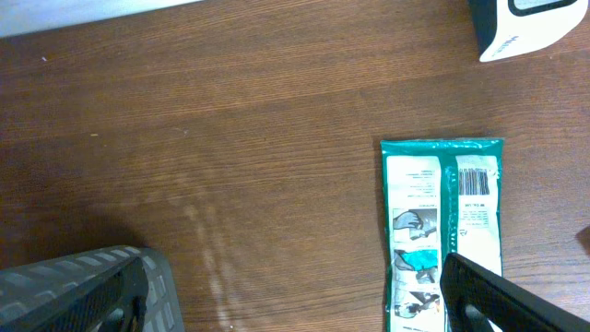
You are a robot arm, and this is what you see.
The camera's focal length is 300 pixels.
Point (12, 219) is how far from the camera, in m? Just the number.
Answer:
0.40
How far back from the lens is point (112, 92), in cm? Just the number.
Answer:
40
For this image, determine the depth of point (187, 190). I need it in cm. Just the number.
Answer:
39
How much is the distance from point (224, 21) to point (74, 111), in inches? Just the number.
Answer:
9
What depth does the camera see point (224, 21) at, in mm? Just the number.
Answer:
392
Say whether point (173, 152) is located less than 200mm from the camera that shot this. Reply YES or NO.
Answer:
NO
